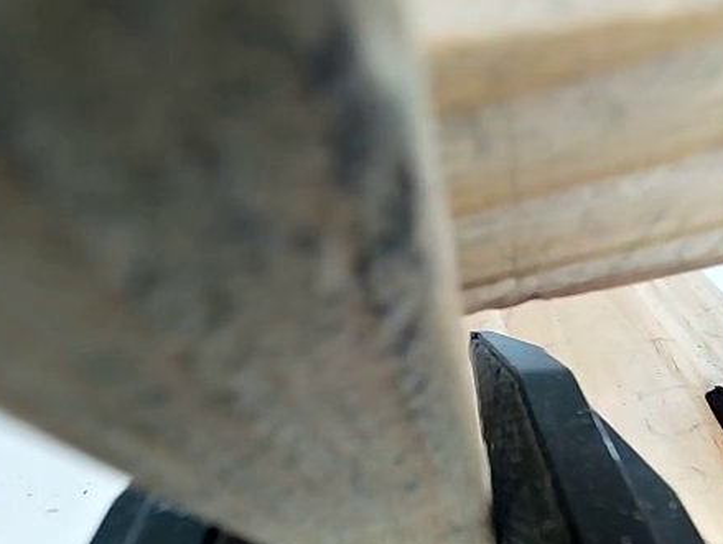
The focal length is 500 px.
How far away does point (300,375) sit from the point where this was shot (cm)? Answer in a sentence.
The camera is separated from point (300,375) by 4.6 cm.

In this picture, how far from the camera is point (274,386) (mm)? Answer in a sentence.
From the lens, point (274,386) is about 46 mm away.

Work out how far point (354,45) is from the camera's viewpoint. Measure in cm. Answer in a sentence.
In this image, the depth of point (354,45) is roughly 3.7 cm.

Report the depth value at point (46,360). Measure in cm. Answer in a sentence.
Point (46,360) is at a depth of 3.9 cm.

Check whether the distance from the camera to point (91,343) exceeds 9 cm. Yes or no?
no

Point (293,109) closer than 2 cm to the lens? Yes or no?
no

